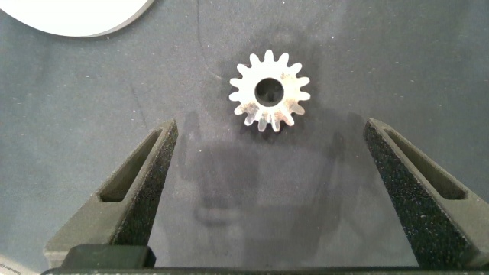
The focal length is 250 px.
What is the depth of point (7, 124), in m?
0.177
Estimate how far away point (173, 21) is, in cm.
14.6
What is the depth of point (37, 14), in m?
0.144
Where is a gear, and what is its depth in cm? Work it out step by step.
Pixel: (276, 110)
Endpoints: (269, 50), (269, 122)
Apparent size = 122 - 50 = 72 px
Real size ~ 3.7 cm
Depth = focal length * real size / apparent size = 250 * 3.7 / 72 = 12.8 cm
